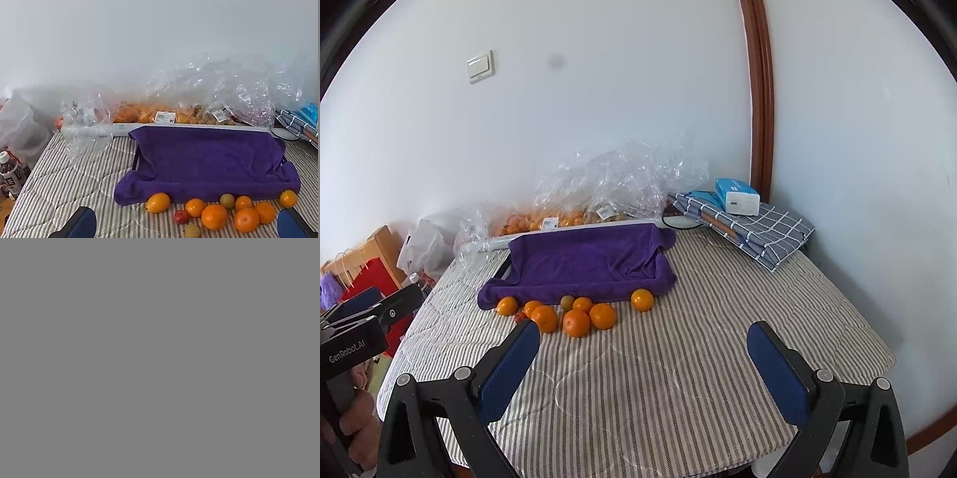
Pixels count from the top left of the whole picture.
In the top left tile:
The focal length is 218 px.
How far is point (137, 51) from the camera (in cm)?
58.7
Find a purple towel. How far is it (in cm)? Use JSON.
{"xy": [209, 163], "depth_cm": 47.6}
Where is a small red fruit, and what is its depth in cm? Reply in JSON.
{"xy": [179, 216], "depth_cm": 33.4}
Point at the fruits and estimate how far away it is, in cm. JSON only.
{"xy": [219, 212], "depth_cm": 32.0}
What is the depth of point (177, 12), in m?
0.540
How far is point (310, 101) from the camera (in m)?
0.765
